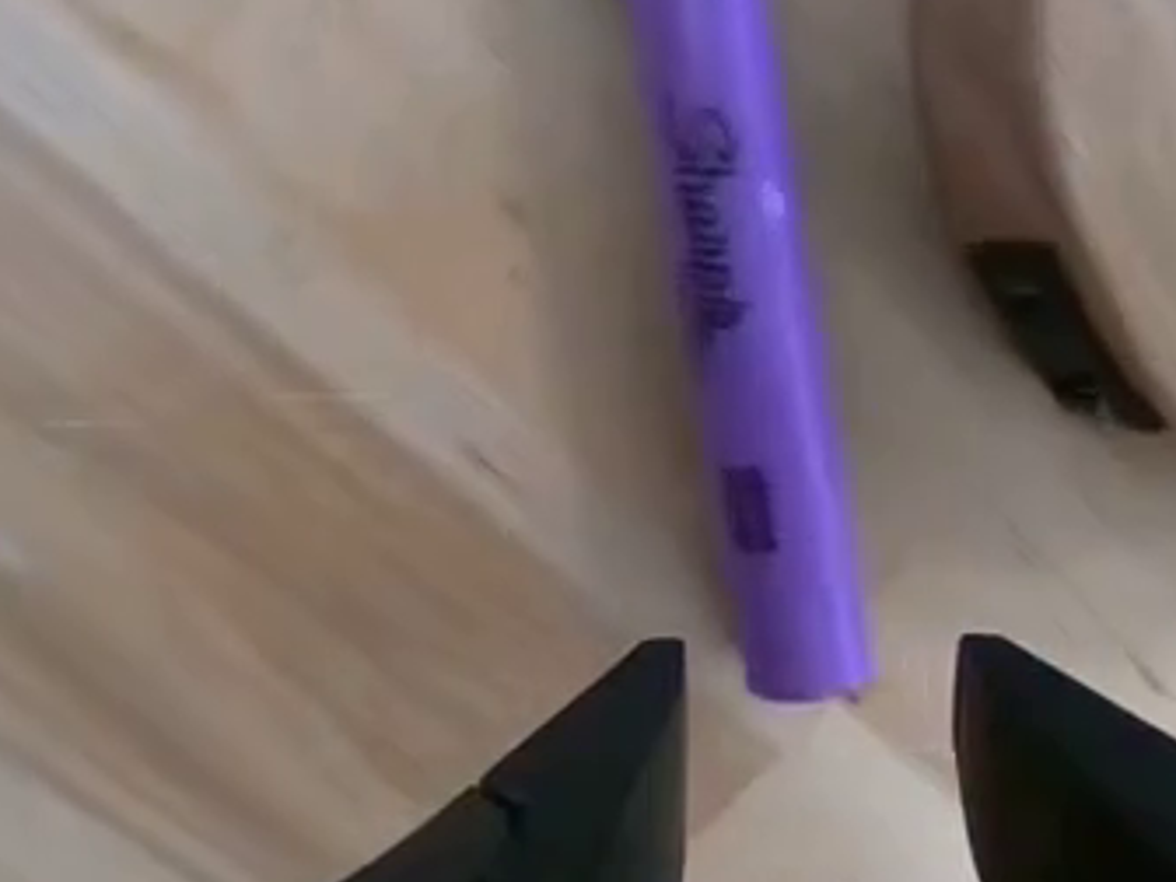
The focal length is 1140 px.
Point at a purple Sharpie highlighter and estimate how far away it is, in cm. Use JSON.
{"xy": [733, 257], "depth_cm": 13.8}
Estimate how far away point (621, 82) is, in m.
0.143
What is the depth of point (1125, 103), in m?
0.125
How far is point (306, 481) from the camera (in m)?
0.145
